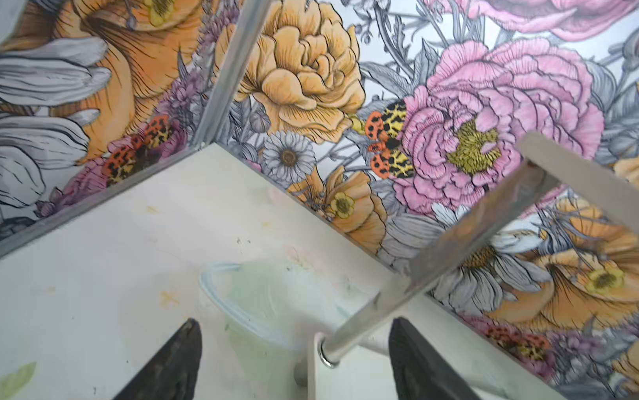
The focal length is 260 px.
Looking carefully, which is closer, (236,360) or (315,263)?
(236,360)

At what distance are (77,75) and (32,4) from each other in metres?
0.076

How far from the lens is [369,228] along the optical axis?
2.162 ft

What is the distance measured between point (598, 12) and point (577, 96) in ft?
0.376

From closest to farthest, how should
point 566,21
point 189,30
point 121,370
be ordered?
point 121,370 → point 189,30 → point 566,21

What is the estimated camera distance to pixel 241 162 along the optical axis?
23.62 inches

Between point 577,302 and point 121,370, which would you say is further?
point 577,302

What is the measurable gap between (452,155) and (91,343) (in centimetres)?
61.1

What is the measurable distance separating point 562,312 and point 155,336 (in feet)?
2.656

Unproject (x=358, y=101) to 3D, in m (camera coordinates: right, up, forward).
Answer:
(0.077, 0.189, 0.540)

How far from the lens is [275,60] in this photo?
535 mm

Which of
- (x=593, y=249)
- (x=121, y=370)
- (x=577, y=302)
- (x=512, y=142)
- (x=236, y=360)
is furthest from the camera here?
(x=577, y=302)

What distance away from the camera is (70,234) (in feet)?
0.970

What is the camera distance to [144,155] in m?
0.452

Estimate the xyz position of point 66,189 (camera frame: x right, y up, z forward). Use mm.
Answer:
(-344, 13, 331)

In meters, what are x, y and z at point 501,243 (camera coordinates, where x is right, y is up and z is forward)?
(0.387, -0.085, 0.609)

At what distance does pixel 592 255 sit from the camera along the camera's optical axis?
58.3cm

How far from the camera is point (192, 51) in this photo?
408 mm

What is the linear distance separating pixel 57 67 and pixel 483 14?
59.4 centimetres

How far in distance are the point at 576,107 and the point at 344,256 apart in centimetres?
47.5

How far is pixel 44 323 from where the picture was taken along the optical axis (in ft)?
0.775

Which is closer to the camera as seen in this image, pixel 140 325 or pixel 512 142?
pixel 140 325

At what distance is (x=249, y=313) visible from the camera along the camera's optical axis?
366mm
